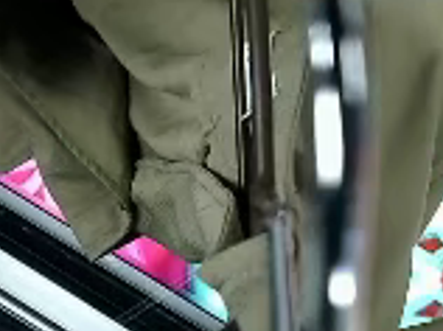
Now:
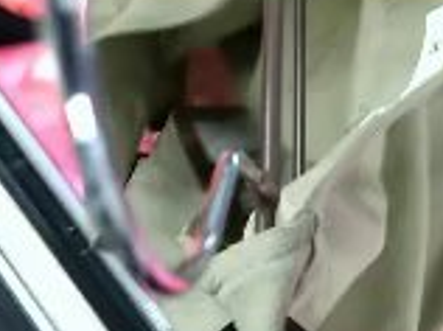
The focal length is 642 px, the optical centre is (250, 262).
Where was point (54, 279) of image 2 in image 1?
out of view
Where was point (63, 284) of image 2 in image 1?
[6, 265]
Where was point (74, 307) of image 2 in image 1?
[25, 281]
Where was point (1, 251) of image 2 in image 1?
out of view
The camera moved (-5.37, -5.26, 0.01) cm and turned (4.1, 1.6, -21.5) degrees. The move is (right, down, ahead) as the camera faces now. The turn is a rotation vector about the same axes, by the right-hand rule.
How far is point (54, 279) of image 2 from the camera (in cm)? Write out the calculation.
Same point in image 1: out of view, so can't triangulate
Estimated depth ≈ 49.9 cm
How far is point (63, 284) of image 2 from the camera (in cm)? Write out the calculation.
Same point in image 1: (6, 265)
Lens distortion: small
Corrected for the turn = (6, 265) rotated by (-4.1, -1.6, 21.5) degrees = (-6, 216)
Disparity in x = -6 − 63 = -69 px
Pixels from centre = -6 − 250 = -256 px
Depth = (focal length × move right − pixels from centre × move ahead) / disparity = (642 × (-5.37) − (-256) × 0.01) / (-69) = (-3447.54 − (-2.56)) / (-69) = -3444.98 / (-69) = 49.9 cm
